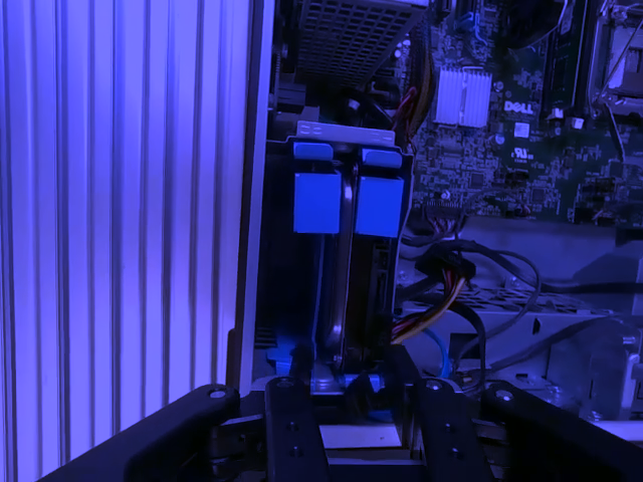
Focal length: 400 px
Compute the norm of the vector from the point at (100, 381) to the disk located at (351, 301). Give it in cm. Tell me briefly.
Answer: About 26.1 centimetres.
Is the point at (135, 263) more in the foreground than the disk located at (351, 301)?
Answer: no
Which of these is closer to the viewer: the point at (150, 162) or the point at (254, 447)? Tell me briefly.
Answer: The point at (254, 447) is closer.
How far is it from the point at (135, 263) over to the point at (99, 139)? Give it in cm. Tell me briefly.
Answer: ~10.3 centimetres
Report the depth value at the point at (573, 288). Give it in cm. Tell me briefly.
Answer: Looks like 30.7 centimetres.
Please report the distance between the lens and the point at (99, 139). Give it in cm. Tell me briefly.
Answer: About 31.2 centimetres from the camera.
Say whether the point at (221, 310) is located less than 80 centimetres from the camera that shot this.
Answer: yes
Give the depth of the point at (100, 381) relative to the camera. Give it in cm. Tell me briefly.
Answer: 33.2 centimetres.
